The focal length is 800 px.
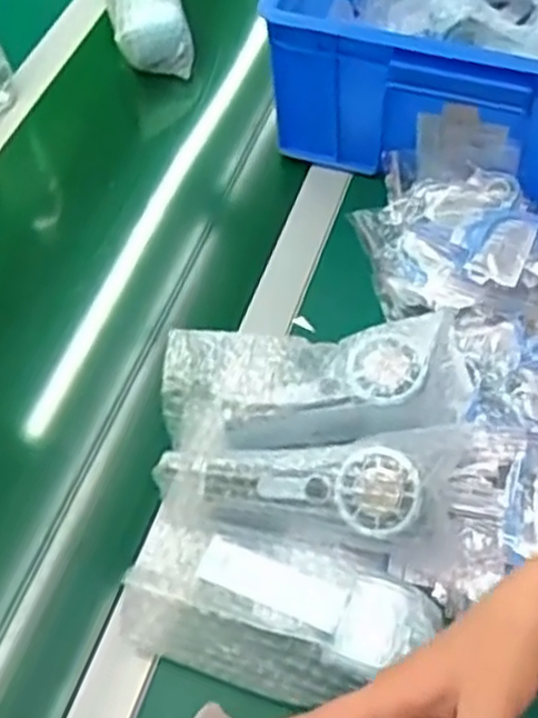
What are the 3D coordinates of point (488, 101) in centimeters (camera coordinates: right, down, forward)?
(17.5, -20.6, 62.2)

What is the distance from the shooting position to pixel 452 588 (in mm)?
539

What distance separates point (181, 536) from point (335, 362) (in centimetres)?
15.9

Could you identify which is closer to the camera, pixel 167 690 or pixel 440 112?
pixel 167 690

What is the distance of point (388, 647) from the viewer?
0.481m

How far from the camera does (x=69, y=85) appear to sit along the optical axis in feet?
2.825

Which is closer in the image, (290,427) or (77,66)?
(290,427)

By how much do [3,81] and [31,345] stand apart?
0.374 m

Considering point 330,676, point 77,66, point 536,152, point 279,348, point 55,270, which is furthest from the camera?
point 55,270

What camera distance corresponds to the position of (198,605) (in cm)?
50.9

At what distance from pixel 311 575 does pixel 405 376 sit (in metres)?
0.146

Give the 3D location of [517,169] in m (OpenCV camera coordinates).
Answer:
(0.215, -0.164, 0.675)

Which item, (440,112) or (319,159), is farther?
(319,159)

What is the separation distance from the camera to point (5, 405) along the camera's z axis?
1108mm

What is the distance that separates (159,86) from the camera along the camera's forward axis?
0.867m

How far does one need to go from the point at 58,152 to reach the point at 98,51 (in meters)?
0.139

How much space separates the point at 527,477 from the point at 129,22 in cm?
57.3

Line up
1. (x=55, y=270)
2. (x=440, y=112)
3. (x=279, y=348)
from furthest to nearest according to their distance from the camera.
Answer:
(x=55, y=270) > (x=440, y=112) > (x=279, y=348)

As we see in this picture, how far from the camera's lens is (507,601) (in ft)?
1.185

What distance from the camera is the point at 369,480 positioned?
0.526 m

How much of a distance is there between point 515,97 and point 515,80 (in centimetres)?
1.6

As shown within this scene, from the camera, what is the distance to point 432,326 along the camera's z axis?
0.568m

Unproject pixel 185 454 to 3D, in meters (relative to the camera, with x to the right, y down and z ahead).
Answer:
(-0.057, 0.064, 0.559)
